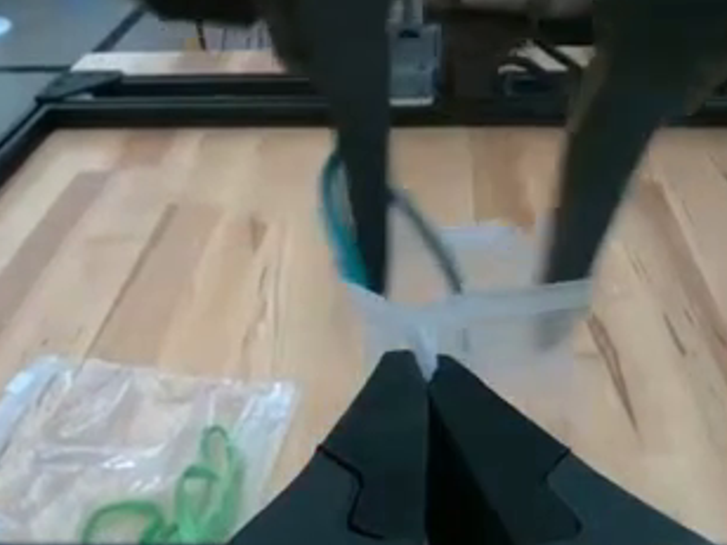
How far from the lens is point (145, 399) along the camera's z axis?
1.294 ft

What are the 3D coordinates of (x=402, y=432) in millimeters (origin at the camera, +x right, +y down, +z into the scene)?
(4, 16, 79)

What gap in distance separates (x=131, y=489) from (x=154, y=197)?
0.885 ft

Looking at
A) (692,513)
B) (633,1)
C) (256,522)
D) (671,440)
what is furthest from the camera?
(671,440)

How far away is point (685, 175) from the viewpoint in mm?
558

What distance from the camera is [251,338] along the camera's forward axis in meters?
0.432

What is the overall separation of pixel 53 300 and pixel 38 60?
284.6cm

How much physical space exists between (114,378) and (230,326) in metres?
0.070

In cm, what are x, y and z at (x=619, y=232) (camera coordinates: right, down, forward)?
(16.7, -2.6, 50.2)

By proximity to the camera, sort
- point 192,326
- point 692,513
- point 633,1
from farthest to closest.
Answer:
1. point 192,326
2. point 692,513
3. point 633,1

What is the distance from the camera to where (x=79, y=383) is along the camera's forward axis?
40.6 cm

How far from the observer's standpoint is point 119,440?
14.71 inches

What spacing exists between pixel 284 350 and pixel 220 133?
28.5cm

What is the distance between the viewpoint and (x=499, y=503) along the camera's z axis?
0.216ft

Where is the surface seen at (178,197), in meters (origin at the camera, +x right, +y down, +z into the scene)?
(-0.137, -0.056, 0.562)

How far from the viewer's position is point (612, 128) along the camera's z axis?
0.157m

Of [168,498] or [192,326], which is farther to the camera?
[192,326]

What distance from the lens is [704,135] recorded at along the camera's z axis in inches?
23.95

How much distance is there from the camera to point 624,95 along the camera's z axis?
0.514 ft

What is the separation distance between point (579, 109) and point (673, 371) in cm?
27.8

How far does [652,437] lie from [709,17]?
0.256 metres

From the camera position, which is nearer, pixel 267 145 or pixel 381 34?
pixel 381 34

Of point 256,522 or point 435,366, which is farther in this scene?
point 435,366
